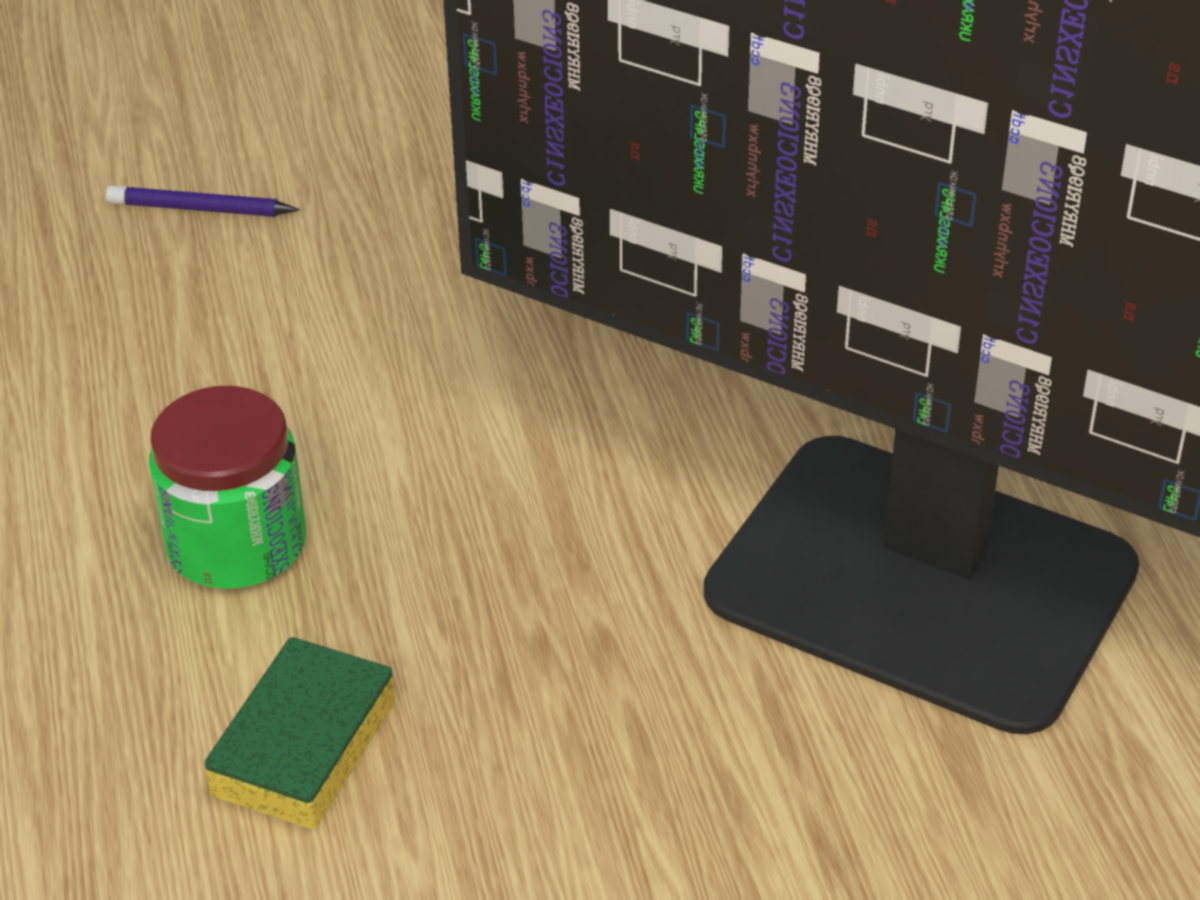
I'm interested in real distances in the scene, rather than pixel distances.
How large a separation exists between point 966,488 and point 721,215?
0.689ft

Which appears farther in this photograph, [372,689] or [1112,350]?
[372,689]

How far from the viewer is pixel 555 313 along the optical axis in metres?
1.579

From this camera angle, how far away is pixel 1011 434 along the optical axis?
4.200 ft

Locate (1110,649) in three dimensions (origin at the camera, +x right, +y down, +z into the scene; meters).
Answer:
(0.291, 0.114, 1.353)

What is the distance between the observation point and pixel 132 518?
4.725 feet

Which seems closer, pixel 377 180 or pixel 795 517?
pixel 795 517

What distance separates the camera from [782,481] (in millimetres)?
1443

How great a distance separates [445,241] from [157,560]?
344mm

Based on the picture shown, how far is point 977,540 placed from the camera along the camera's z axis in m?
1.364

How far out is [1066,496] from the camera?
1445 mm

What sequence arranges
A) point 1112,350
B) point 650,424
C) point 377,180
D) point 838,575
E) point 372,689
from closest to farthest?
point 1112,350 < point 372,689 < point 838,575 < point 650,424 < point 377,180

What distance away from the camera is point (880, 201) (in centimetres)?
122.7

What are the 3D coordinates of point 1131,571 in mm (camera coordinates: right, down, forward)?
(310, 71, 1384)

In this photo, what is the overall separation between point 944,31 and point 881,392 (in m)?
0.239

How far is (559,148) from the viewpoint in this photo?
1322 millimetres

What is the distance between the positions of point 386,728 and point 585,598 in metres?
0.147
